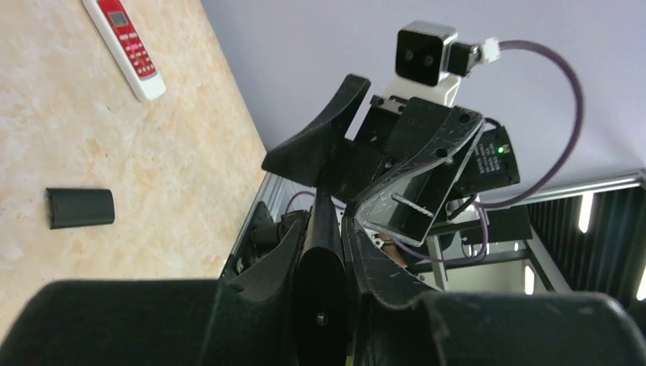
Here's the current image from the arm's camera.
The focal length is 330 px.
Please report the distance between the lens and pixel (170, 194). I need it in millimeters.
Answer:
Around 472 millimeters.
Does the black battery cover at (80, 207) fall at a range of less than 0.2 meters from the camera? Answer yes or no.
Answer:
no
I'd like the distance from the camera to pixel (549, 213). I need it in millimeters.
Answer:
Close to 3773 millimeters.
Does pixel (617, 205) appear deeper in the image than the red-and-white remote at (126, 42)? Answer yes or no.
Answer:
yes
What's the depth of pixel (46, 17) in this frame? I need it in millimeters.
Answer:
Roughly 342 millimeters.
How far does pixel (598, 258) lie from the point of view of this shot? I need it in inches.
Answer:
I'd say 125.7 inches.
